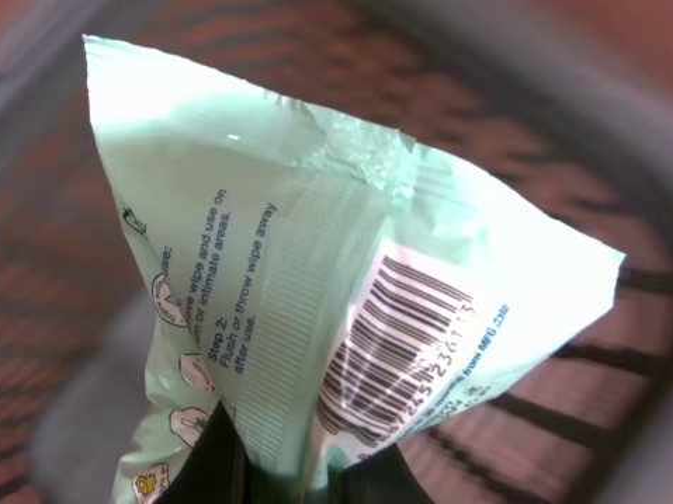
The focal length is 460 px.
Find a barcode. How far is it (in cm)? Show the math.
Position in the image: (392, 358)
Opposite edges: (357, 438), (429, 275)
Size in the image = √((429 − 357)² + (438 − 275)²) = 178 px
Actual size ≈ 2.6 cm
Distance = focal length × actual size ÷ size in the image = 460 × 2.6 ÷ 178 = 6.7 cm
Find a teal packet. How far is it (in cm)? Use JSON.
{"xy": [371, 287], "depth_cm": 6.6}
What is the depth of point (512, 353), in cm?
6.9
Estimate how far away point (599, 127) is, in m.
0.168
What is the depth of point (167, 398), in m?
0.135
